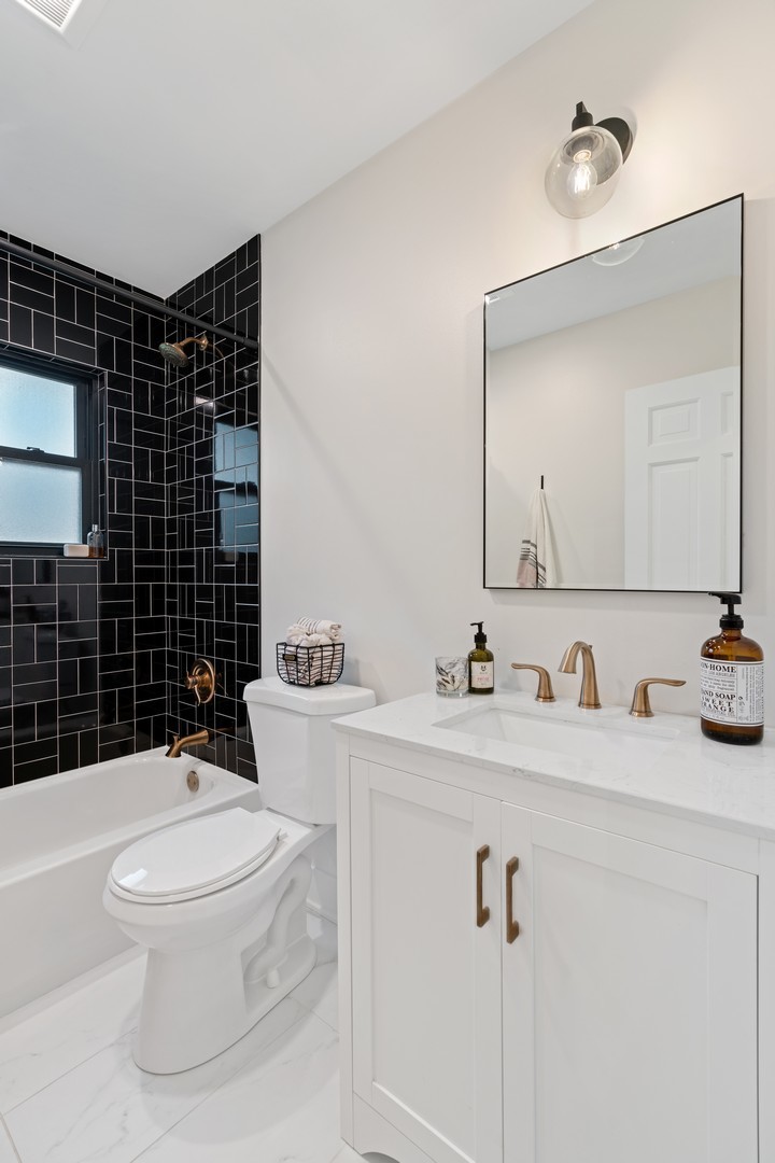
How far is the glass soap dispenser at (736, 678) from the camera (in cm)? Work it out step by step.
Edge pixels: (732, 595), (731, 744)
Actual size ≈ 26.4 cm
Size in pixels = sqrt((732 - 731)^2 + (744 - 595)^2) = 149 px
Focal length ≈ 520 px
Distance = focal length * actual size / size in pixels = 520 * 26.4 / 149 = 92.1 cm
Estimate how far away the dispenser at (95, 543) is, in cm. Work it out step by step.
Edge pixels: (95, 524), (95, 558)
Actual size ≈ 15.0 cm
Size in pixels = 558 - 524 = 34 px
Distance = focal length * actual size / size in pixels = 520 * 15.0 / 34 = 229.4 cm
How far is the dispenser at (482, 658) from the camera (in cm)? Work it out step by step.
Edge pixels: (481, 622), (480, 694)
Actual size ≈ 18.2 cm
Size in pixels = sqrt((481 - 480)^2 + (694 - 622)^2) = 72 px
Distance = focal length * actual size / size in pixels = 520 * 18.2 / 72 = 131.4 cm
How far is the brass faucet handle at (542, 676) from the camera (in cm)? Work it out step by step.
Edge pixels: (521, 663), (551, 702)
Actual size ≈ 11.9 cm
Size in pixels = sqrt((551 - 521)^2 + (702 - 663)^2) = 49 px
Distance = focal length * actual size / size in pixels = 520 * 11.9 / 49 = 126.3 cm
